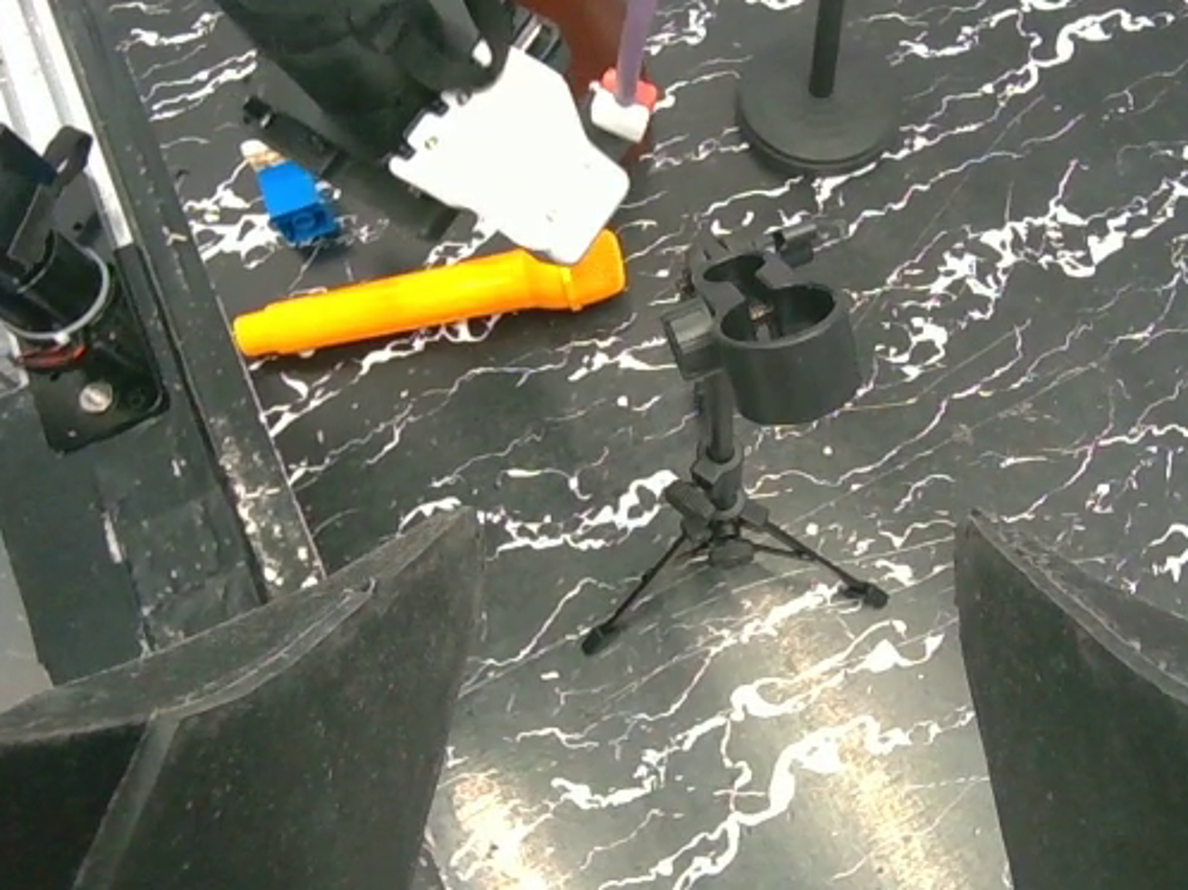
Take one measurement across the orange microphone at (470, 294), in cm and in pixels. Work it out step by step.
Real size ~ 23.4 cm
Edge pixels: (237, 342), (623, 264)
Size in pixels = sqrt((623 - 237)**2 + (342 - 264)**2) = 394 px
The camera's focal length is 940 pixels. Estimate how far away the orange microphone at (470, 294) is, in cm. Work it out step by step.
Depth = focal length * real size / size in pixels = 940 * 23.4 / 394 = 55.8 cm
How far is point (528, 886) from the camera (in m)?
0.471
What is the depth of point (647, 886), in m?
0.471
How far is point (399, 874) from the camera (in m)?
0.113
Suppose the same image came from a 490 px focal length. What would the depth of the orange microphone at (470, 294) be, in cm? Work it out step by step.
Depth = focal length * real size / size in pixels = 490 * 23.4 / 394 = 29.1 cm
